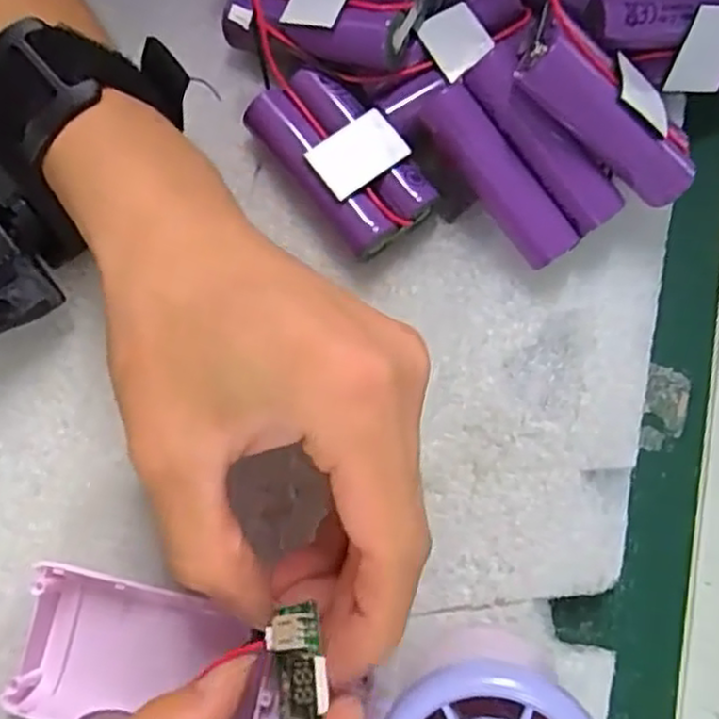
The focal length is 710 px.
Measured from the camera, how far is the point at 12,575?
22.7cm

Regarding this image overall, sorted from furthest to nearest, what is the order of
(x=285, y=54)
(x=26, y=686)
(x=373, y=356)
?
(x=285, y=54) > (x=26, y=686) > (x=373, y=356)

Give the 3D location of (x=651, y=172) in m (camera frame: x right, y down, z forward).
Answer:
(0.093, -0.059, 0.225)

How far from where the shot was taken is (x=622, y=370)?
239mm

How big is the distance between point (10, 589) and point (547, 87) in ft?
0.75

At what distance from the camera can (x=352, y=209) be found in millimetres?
233

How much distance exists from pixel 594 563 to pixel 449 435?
0.06 meters

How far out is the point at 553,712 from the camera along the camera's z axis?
0.537ft

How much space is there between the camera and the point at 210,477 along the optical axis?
0.559ft

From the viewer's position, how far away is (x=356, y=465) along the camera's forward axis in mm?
157

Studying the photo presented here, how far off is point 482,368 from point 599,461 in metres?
0.05

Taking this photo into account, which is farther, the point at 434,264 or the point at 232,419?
the point at 434,264

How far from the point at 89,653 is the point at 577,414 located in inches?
6.70

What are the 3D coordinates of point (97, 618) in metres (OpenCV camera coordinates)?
(-0.080, 0.079, 0.219)

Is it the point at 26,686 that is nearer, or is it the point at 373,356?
the point at 373,356

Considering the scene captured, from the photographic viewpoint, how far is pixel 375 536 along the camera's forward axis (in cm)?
15.9

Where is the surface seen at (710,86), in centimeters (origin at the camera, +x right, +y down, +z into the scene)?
(12.3, -9.6, 24.8)

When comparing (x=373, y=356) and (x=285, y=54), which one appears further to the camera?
(x=285, y=54)

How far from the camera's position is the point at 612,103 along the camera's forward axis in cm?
21.4

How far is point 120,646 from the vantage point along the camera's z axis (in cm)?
21.7

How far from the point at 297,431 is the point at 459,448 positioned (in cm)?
8.9

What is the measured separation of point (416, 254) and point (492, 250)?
0.03 m

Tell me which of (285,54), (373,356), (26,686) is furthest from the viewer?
(285,54)
